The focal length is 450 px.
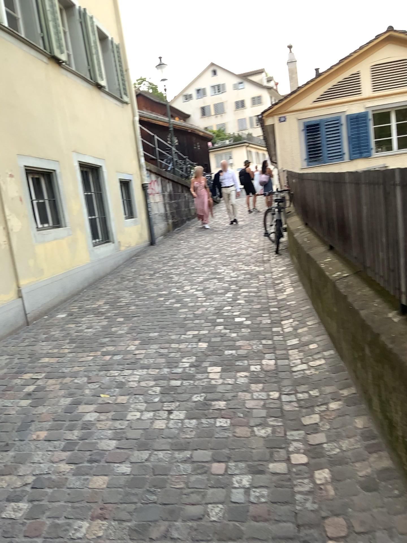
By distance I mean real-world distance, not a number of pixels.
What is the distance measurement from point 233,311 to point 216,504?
2.74 metres

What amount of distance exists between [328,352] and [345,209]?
1046 mm

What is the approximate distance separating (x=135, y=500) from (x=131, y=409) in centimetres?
85

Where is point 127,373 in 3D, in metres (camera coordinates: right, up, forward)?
(-0.59, -0.78, 3.44)

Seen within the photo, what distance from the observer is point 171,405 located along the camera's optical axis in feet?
9.51

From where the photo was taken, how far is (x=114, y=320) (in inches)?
189

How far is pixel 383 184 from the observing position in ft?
6.88

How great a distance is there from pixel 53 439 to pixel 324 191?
8.69 ft

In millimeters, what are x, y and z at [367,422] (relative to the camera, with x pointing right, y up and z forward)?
(851, -797, 2371)

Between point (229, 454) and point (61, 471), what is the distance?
870 millimetres

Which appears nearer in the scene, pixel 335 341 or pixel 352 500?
pixel 352 500

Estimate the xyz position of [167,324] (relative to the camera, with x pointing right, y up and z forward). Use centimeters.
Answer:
(-36, -54, 448)

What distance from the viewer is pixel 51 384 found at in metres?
3.38

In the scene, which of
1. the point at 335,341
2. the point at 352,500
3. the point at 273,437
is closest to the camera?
the point at 352,500

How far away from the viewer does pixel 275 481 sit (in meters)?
2.11

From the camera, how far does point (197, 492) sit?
2090 mm

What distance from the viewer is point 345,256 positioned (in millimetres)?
3137

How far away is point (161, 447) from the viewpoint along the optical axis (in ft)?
8.07

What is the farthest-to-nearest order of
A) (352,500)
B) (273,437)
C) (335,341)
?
(335,341)
(273,437)
(352,500)

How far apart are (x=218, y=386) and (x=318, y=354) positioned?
784 mm

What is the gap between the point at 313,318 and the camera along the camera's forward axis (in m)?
4.07
